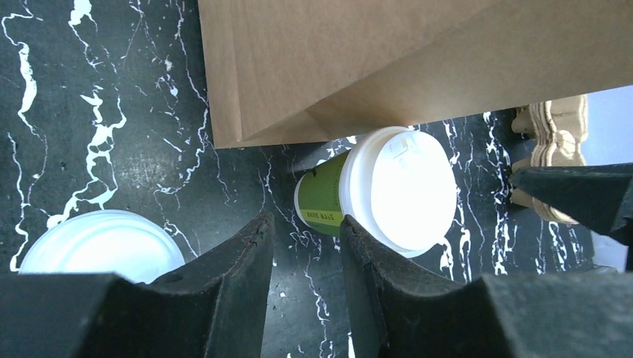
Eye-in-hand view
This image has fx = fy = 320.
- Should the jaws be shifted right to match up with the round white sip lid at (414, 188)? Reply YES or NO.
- YES
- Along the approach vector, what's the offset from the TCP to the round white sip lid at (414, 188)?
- The gripper's remaining advance to be level with the round white sip lid at (414, 188) is 0.049 metres.
